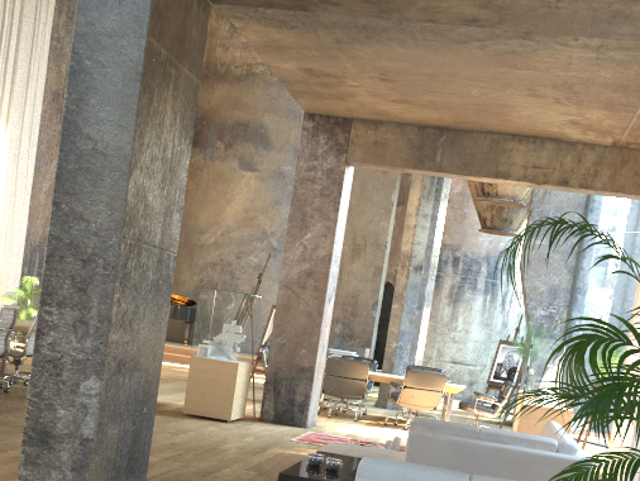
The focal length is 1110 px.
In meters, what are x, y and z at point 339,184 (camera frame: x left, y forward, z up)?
(-0.23, 13.99, 0.67)

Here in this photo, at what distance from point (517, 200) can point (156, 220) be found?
1200 centimetres

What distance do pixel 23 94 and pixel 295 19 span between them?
50.5 ft

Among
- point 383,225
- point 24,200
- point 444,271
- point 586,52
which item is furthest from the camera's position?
point 444,271

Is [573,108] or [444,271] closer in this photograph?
[573,108]

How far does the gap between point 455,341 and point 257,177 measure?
6.33 meters

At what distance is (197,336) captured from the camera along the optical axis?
38.3 metres

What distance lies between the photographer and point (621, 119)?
1206 cm

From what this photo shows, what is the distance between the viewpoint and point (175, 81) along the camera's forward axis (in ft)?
22.9

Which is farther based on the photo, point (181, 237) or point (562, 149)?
point (181, 237)

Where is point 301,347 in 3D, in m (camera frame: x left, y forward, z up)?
(0.23, 13.87, -1.33)

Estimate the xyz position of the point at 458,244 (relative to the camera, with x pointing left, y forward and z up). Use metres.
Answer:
(-3.29, 27.08, -0.14)

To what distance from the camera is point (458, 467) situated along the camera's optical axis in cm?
818

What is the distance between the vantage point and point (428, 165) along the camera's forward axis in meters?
13.8

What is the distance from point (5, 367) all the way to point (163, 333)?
8.13 meters

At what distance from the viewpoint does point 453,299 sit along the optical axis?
27.0m

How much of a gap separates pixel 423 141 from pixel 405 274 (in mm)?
6239

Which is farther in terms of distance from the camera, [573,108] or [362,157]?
[362,157]

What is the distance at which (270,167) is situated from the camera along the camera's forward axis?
92.1 ft

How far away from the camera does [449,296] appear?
27.0 meters

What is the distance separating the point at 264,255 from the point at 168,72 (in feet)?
69.4

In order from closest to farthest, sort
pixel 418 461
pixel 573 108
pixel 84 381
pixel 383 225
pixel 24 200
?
pixel 84 381, pixel 418 461, pixel 573 108, pixel 383 225, pixel 24 200

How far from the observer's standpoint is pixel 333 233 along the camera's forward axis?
45.7ft
